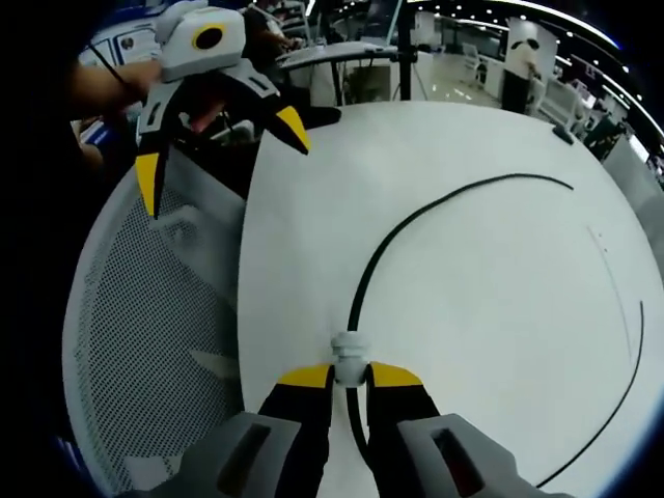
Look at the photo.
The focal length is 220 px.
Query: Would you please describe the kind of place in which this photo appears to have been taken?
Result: It appears to be a brightly lit indoor workspace, with people and chairs in the background.
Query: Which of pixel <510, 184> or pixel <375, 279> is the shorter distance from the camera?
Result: Pixel <375, 279>.
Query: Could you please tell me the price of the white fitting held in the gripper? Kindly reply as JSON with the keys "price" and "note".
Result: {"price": null, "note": "The price can't be determined from the photo."}
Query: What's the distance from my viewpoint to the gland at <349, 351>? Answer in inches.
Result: It's about 4.5 inches away.
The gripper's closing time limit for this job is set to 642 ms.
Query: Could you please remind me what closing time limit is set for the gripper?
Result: The gripper's closing time limit is set to 642 ms.
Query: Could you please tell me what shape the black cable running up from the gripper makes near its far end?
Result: It bends to the right in a smooth, arc-like curve.
